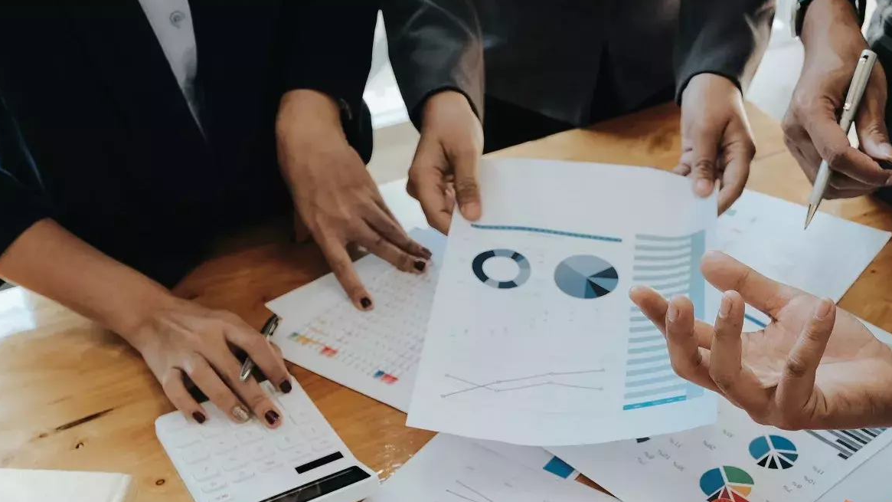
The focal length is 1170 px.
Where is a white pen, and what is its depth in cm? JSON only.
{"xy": [845, 126], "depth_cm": 80.1}
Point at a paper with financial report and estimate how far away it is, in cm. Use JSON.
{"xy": [563, 306], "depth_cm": 74.9}
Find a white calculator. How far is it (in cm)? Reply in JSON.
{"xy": [263, 469], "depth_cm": 67.5}
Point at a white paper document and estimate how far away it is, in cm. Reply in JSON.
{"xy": [729, 467], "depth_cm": 68.9}
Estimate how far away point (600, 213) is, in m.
0.800
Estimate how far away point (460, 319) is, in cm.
74.5
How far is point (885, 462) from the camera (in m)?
0.694
